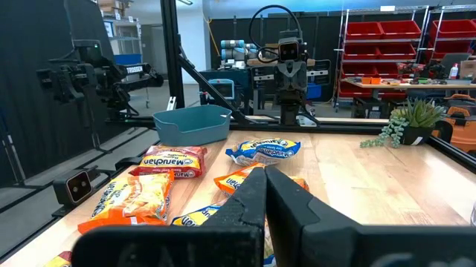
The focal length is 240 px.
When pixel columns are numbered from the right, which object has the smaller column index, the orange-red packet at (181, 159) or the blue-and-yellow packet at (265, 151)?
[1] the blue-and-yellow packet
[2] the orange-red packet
1
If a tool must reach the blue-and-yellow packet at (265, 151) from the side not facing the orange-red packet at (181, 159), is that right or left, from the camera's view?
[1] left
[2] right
2
